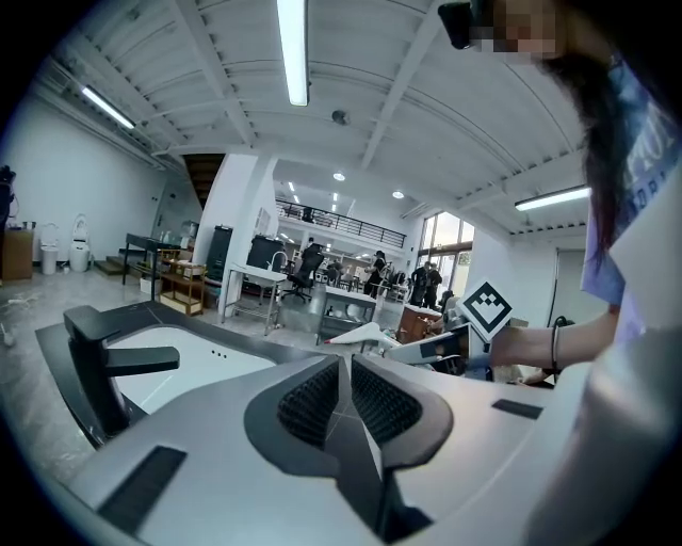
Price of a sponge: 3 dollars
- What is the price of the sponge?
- 3 dollars
- The point @ (368, 336) — depth?
- 0.29 meters
- Give me the depth of the spot at (205, 189).
- 2.91 meters
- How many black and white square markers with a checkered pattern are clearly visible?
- There is one such marker.
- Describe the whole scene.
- A wide fisheye view shows a large white indoor space with a beamed ceiling, long lights, tables, chairs and an upper level with a railing. A grey gripper with dark ribbed pads fills the foreground, and a person with long dark hair leans in at the right. Other people are standing in the background near tall windows.
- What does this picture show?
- It shows a fisheye view from a gripper in a bright workshop-like room, with a person reaching in from the right.
